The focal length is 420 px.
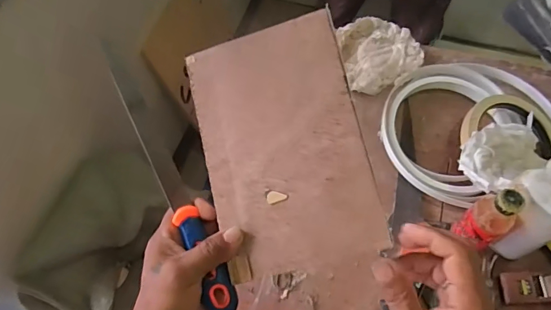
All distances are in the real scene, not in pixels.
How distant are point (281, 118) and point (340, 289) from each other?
36.6 cm

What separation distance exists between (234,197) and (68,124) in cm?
70.1

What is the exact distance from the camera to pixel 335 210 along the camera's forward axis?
0.359 m

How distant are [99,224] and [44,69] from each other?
1.270 feet

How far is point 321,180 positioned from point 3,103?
70.2 centimetres

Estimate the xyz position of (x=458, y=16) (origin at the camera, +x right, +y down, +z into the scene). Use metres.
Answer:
(0.820, -0.618, 1.861)

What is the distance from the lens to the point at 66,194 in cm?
97.2

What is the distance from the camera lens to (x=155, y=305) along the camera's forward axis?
0.348m

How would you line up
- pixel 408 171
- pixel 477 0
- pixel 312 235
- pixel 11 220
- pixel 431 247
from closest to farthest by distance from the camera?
pixel 431 247
pixel 312 235
pixel 408 171
pixel 11 220
pixel 477 0

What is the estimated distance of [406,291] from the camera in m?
0.299

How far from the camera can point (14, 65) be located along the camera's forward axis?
0.804m

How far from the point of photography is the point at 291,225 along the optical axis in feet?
1.198

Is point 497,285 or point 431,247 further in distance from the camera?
point 497,285

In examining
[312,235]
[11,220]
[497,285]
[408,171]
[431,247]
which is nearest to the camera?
[431,247]

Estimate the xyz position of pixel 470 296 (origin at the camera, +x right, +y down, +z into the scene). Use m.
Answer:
(0.139, 0.100, 0.285)

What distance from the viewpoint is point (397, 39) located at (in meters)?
0.838

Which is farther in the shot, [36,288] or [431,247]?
[36,288]

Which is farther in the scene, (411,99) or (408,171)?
(411,99)

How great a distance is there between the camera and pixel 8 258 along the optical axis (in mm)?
894

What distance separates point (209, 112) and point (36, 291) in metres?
0.804

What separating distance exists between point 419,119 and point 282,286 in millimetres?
398

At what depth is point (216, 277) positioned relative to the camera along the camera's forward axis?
1.225 ft

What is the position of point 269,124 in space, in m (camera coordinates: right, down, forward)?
(-0.005, -0.028, 0.391)
